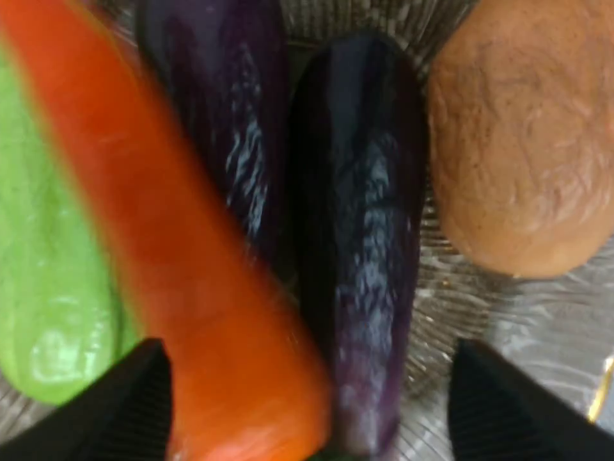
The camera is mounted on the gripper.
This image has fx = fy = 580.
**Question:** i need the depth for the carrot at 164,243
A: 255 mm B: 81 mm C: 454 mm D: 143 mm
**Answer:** D: 143 mm

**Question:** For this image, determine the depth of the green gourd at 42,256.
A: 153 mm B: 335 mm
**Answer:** A: 153 mm

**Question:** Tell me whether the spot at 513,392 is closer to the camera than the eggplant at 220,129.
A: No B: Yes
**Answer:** B: Yes

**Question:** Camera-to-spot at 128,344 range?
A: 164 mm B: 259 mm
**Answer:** A: 164 mm

